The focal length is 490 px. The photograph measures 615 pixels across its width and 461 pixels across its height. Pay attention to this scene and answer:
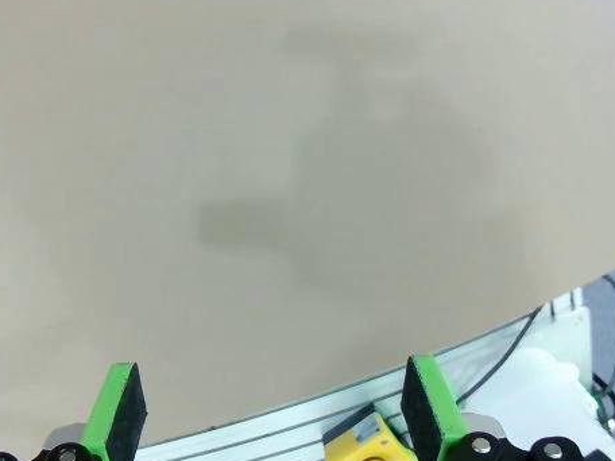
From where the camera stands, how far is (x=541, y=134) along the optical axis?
1.064 ft

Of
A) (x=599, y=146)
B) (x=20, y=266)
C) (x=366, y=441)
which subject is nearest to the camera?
(x=20, y=266)

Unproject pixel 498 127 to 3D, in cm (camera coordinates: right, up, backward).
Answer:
(13.4, 7.1, -32.0)

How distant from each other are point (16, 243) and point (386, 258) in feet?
0.857

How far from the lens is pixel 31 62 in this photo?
0.275m

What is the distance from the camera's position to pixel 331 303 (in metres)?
0.339

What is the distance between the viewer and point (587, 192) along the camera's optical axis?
340 mm

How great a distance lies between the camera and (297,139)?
30.8 centimetres

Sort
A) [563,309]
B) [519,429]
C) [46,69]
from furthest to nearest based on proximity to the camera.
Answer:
[563,309] → [519,429] → [46,69]

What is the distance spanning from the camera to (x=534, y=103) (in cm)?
31.8

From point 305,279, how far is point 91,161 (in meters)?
0.164

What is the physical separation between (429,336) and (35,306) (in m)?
0.293

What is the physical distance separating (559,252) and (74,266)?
361 mm

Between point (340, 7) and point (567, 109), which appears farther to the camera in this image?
point (567, 109)

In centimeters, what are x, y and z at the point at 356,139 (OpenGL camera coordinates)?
(3.2, 5.9, -31.2)

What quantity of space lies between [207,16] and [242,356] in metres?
0.233

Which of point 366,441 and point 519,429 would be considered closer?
point 519,429

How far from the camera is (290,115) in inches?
11.95

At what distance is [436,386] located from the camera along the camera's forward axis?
122 mm

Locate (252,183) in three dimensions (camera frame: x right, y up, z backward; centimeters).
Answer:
(-3.5, 3.0, -31.2)

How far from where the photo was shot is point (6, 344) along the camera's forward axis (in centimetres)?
32.1

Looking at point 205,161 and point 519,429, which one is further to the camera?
point 519,429

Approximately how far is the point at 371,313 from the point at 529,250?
13.0 centimetres
